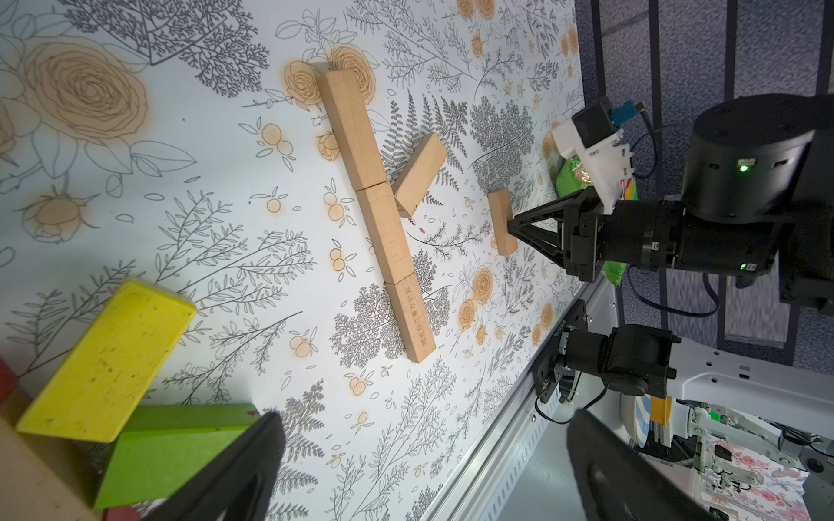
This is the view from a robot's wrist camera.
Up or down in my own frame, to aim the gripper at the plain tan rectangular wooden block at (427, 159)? up
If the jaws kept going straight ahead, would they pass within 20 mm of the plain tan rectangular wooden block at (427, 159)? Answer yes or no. no
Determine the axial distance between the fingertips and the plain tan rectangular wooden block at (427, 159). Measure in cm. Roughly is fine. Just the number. 21
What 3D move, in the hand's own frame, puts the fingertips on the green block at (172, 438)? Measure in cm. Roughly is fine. 12 to the left, then 4 down, then 2 forward
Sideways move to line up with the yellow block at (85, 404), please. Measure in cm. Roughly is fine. 13 to the left
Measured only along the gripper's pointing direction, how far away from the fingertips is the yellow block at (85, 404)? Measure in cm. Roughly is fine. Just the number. 2
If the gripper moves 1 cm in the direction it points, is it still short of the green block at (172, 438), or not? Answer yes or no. yes
